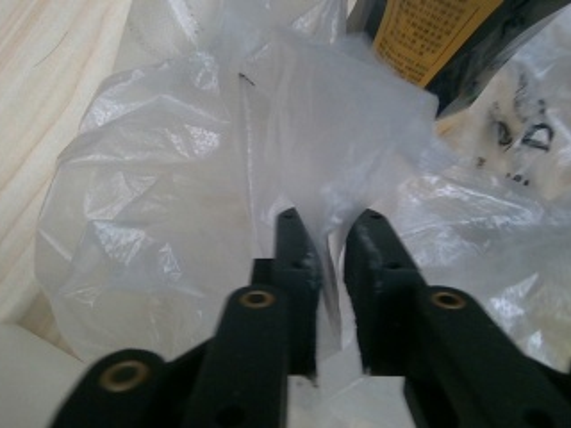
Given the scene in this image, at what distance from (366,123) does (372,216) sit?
0.03 m

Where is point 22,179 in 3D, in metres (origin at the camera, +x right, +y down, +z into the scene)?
(-0.118, -0.016, 0.174)

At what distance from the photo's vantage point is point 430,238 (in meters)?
0.14

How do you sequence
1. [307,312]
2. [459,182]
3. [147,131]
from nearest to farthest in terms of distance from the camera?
[307,312] < [459,182] < [147,131]

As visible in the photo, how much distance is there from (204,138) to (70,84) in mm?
73

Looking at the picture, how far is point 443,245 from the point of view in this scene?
13.8cm

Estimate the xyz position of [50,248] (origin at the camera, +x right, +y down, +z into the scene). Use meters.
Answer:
(-0.098, 0.015, 0.163)

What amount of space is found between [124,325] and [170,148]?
7.6 cm

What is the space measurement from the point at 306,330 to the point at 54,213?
13.7cm

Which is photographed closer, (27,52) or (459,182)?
(459,182)

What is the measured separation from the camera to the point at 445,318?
0.06 m

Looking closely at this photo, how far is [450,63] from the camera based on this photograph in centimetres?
11.1

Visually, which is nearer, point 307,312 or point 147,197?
point 307,312

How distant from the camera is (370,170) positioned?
10.1cm

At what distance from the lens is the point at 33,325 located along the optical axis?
165 millimetres

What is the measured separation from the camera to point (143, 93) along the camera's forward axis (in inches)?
6.73

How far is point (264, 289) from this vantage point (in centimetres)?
7.4
